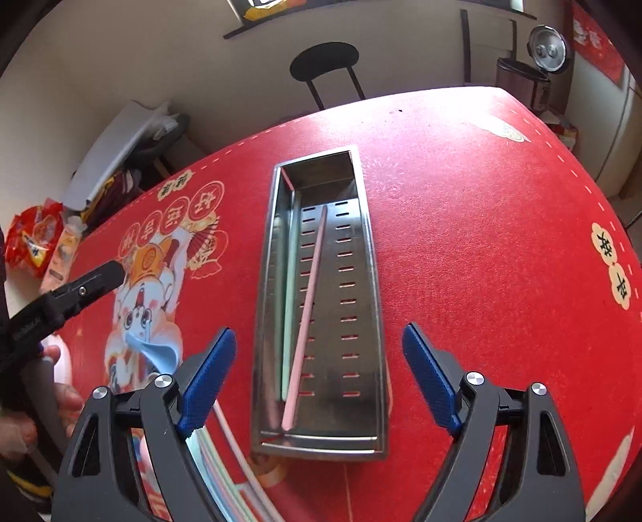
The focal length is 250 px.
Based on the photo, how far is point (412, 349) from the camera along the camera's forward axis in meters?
0.102

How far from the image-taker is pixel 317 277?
23.6cm

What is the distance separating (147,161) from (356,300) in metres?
1.016

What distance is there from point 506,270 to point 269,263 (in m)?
0.218

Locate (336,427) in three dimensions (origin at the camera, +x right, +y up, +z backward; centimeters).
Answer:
(1.6, -12.9, -16.9)

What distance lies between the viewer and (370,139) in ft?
1.010

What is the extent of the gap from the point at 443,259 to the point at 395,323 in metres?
0.074

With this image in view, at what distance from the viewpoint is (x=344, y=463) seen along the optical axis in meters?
0.153

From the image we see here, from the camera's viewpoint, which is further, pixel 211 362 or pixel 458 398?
pixel 211 362

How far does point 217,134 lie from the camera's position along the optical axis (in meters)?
1.037

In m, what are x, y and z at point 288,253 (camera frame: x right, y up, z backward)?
(-0.028, 0.014, -0.248)

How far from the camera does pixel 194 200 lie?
371 millimetres

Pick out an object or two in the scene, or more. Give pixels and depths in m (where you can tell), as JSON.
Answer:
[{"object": "long steel slotted tray", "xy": [373, 281], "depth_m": 0.175}, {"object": "snack bag", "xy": [34, 241]}, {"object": "pink chopstick", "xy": [307, 313], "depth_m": 0.222}, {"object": "pale green chopstick", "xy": [290, 297], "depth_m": 0.231}]

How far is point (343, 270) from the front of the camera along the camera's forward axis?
0.766 feet

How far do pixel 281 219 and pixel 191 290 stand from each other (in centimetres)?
14.8

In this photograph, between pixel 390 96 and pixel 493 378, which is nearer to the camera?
pixel 493 378

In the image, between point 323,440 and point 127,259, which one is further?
point 127,259

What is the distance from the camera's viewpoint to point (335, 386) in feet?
0.609
